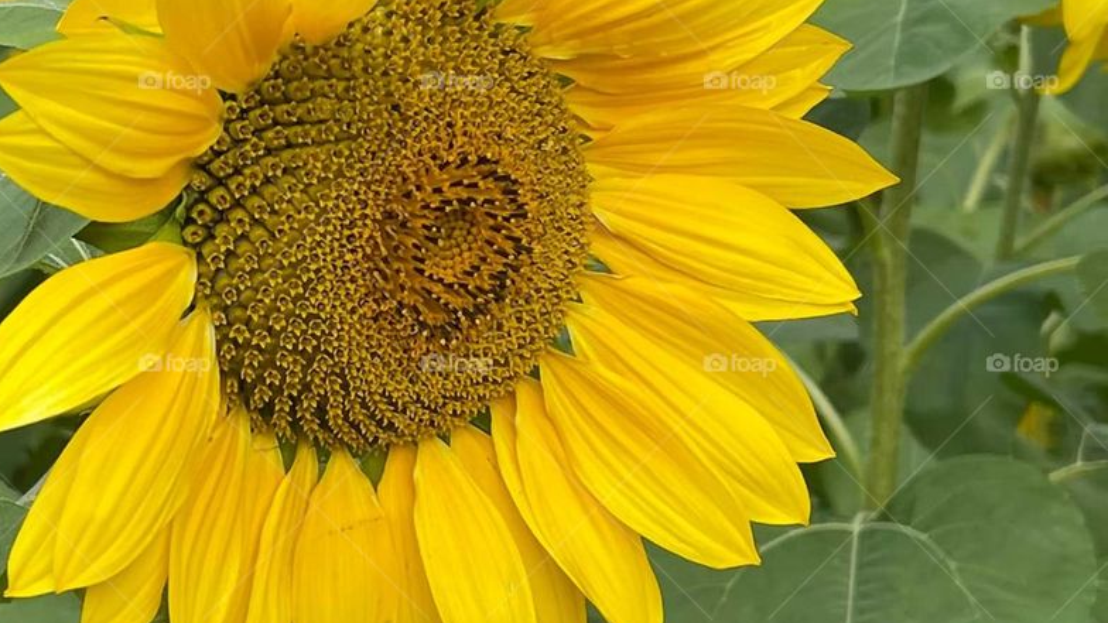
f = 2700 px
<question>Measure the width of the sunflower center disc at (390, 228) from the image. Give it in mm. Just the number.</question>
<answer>93</answer>
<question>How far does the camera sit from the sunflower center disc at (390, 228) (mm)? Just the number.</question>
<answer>543</answer>
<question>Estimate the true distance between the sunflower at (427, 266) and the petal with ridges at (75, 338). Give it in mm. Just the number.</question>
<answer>91</answer>
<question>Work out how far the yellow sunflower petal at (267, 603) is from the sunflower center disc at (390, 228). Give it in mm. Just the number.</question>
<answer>80</answer>
